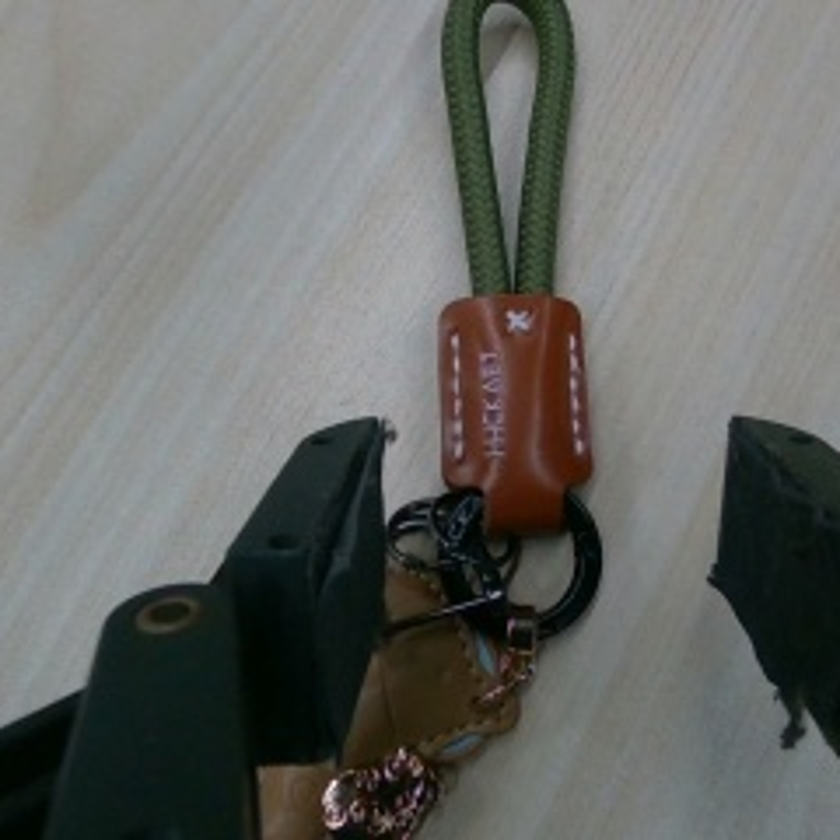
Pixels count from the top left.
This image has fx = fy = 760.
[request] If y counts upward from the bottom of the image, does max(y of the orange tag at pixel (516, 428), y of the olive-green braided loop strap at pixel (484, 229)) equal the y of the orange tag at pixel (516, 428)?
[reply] no
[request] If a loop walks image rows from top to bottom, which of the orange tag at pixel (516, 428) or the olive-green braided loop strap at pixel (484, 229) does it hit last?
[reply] the orange tag
